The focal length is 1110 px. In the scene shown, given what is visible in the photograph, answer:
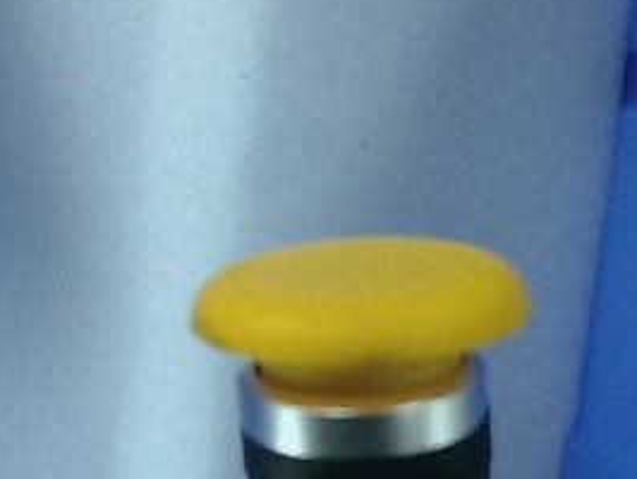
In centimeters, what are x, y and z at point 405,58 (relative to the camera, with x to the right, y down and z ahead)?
(1.9, -3.9, 24.2)

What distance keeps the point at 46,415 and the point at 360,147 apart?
0.092m

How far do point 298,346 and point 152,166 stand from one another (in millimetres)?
119

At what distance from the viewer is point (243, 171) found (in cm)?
24.3

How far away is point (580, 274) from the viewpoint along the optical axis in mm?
249

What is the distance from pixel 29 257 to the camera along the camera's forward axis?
9.58 inches

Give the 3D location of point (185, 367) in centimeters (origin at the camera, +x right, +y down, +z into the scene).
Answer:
(-3.0, 2.8, 24.8)

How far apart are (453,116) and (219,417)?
0.278 feet

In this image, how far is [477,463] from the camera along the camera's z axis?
0.450 ft

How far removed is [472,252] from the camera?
0.151 metres

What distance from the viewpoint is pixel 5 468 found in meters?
0.249

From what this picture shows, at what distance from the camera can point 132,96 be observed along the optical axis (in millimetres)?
240

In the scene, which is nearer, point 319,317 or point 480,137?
point 319,317

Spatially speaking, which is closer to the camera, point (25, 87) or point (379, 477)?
point (379, 477)

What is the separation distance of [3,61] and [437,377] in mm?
142

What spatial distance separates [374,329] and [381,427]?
1.1 cm

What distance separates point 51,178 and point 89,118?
16 mm

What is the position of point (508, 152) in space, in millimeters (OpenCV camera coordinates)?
(42, -19, 245)

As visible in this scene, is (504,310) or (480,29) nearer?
(504,310)

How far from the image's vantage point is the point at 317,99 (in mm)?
242

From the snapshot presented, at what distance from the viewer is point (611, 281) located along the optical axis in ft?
0.791
